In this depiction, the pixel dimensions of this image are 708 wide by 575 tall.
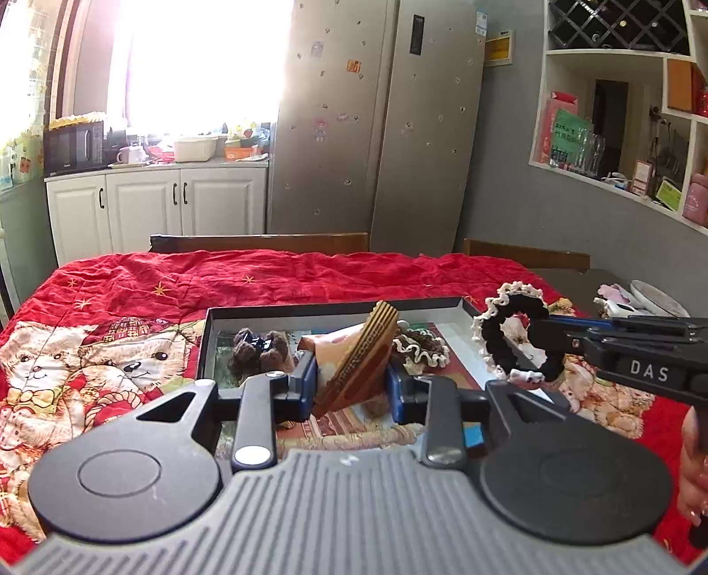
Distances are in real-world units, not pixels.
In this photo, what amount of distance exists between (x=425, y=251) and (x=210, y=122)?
147.5cm

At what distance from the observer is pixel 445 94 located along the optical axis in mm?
1276

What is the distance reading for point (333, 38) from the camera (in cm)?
105.5

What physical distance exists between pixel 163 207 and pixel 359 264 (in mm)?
1419

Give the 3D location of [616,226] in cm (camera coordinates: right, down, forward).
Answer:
(87.2, -17.9, 81.1)

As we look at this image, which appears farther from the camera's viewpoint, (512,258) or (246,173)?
(246,173)

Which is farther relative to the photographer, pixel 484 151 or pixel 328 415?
pixel 484 151

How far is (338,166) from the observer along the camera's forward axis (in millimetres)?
1315

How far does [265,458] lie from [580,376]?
437 millimetres

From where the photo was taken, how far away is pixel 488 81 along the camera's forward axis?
1325 millimetres

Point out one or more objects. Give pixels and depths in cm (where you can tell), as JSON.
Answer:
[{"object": "dark-rimmed shallow tray", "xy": [336, 306], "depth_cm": 37.7}, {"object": "brown wooden comb", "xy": [367, 350], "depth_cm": 13.5}, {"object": "brown-and-cream scrunchie", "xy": [421, 350], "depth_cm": 32.3}, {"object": "brown fluffy hair tie", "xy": [257, 350]}, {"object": "red bear-print cloth", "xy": [133, 283], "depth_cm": 41.0}]

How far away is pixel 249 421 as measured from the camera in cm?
7.5

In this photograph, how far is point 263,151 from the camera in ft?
5.430

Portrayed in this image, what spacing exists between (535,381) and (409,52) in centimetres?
143.6

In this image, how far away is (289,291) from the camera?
1.492 ft

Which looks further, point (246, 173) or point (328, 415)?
point (246, 173)

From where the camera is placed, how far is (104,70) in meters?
1.302

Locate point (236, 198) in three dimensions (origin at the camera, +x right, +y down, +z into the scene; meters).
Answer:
(-0.587, -0.428, 1.594)
